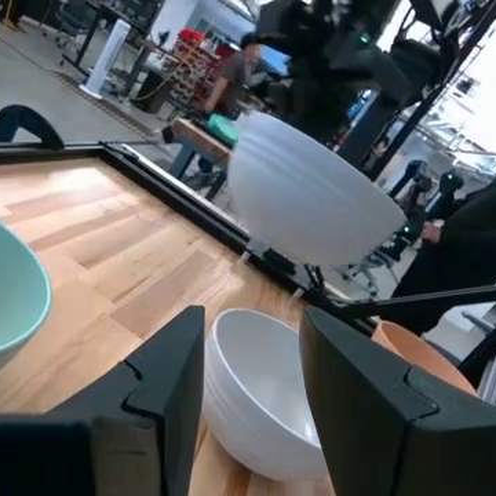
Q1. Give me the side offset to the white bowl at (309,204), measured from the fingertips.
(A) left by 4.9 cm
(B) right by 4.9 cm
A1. B

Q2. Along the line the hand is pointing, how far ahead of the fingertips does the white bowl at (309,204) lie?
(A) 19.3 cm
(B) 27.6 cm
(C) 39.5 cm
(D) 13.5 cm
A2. A

